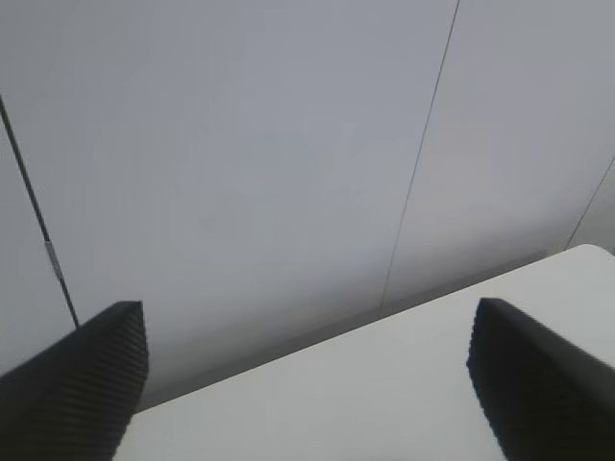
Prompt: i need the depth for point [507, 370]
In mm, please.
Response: 104 millimeters

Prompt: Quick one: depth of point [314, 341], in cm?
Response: 68.9 centimeters

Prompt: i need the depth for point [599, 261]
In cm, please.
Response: 82.0 centimeters

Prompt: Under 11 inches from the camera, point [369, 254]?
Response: No

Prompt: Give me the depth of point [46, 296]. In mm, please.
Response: 428 millimeters

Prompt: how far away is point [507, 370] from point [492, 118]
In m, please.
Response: 0.519 meters

